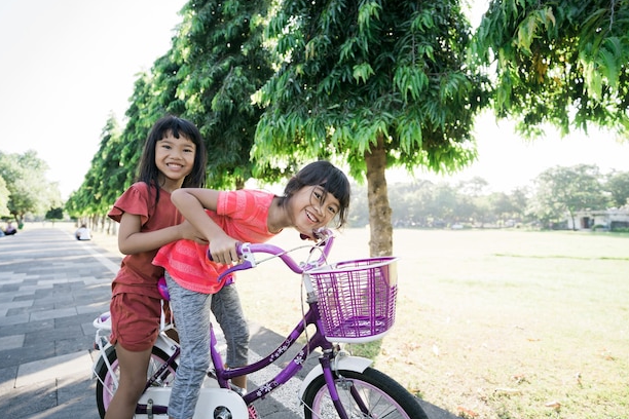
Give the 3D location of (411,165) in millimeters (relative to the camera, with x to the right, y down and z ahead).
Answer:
(1578, -710, 6063)

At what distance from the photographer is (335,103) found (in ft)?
14.9

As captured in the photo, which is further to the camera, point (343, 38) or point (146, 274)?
point (343, 38)

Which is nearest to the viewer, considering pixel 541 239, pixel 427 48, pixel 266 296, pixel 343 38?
pixel 427 48

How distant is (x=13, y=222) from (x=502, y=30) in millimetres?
88930

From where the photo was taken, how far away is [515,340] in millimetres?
4481

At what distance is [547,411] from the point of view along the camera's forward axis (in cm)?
270

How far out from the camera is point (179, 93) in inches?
316

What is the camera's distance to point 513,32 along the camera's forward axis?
2.72m

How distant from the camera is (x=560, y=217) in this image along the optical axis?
2807 inches

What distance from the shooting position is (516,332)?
487cm

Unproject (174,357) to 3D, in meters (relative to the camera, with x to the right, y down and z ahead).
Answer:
(-0.80, 0.85, 2.15)

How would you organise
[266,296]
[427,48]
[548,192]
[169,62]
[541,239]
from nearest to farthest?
1. [427,48]
2. [266,296]
3. [169,62]
4. [541,239]
5. [548,192]

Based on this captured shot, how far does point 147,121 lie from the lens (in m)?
10.3

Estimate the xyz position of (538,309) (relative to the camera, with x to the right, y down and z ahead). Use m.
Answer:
(3.86, 1.73, 6.45)

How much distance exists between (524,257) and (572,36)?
1782 cm

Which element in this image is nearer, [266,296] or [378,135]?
[378,135]

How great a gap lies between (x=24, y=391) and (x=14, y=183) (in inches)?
3330

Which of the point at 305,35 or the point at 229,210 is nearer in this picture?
the point at 229,210

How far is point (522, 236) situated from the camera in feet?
139

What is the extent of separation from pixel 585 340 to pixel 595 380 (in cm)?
152

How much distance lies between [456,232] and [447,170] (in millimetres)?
55328

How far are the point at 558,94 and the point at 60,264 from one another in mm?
13778
